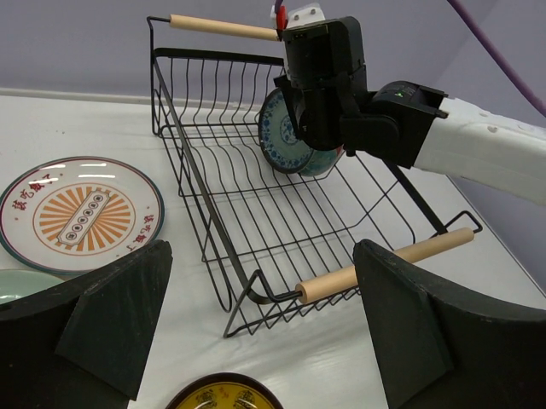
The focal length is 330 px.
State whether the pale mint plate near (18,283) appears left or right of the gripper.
left
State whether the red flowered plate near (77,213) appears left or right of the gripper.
left
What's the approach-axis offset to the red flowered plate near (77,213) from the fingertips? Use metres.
0.199
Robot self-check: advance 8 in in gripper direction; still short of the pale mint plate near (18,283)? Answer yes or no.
No
